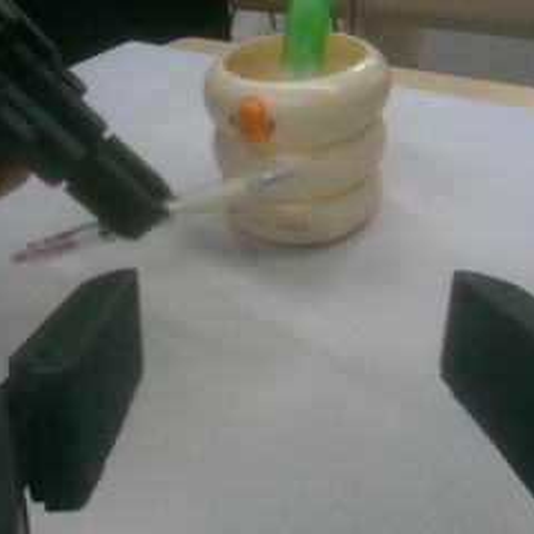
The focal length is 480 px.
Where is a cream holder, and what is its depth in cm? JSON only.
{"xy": [303, 125], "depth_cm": 23.6}
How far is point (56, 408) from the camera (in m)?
0.07
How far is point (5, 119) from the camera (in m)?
0.16
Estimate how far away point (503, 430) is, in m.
0.08
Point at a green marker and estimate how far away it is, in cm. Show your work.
Location: (310, 36)
Opposite edges: (286, 37), (324, 42)
Span in pixels = sqrt((324 - 286)^2 + (42 - 37)^2) = 38 px
Physical span: about 2.2 cm
Depth = focal length * physical span / span in pixels = 480 * 2.2 / 38 = 27.8 cm
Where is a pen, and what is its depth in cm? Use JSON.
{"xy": [212, 196], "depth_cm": 21.8}
